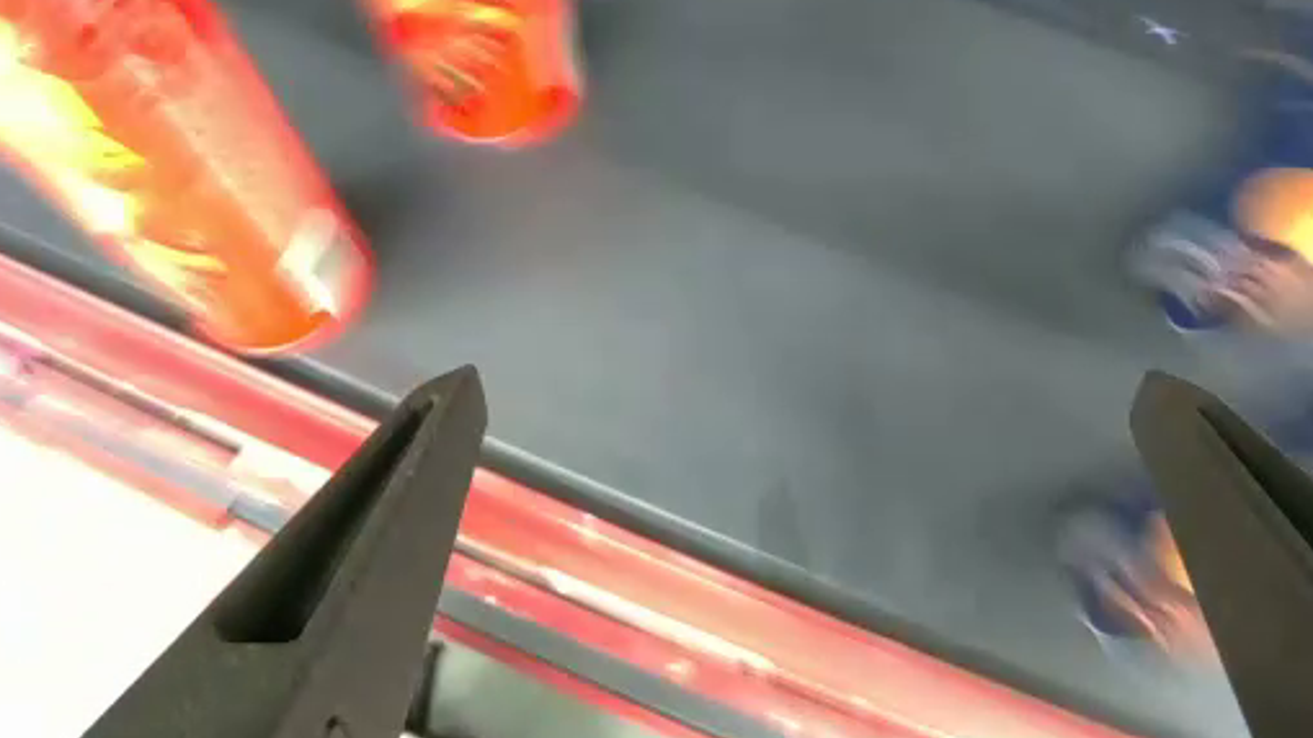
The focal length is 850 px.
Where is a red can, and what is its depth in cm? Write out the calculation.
Location: (475, 21)
Edge pixels: (398, 54), (576, 54)
Span in pixels = 576 − 398 = 178 px
Physical span ≈ 6.8 cm
Depth = focal length × physical span / span in pixels = 850 × 6.8 / 178 = 32.5 cm
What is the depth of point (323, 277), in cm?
28.7
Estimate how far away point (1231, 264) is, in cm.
29.0
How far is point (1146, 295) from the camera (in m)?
0.337
